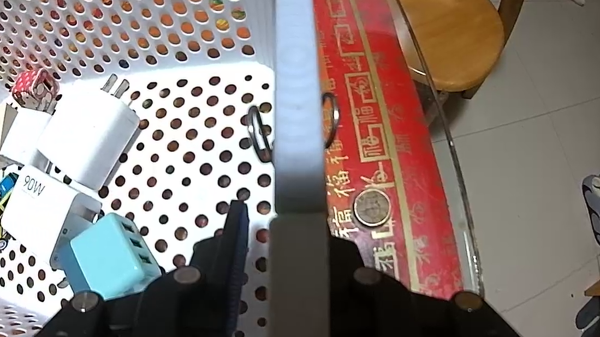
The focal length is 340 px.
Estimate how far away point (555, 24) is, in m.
1.139
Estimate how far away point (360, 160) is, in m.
0.200
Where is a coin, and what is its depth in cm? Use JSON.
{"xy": [370, 204], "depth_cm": 18.6}
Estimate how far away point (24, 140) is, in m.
0.199
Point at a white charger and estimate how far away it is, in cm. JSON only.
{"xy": [91, 127], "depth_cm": 18.5}
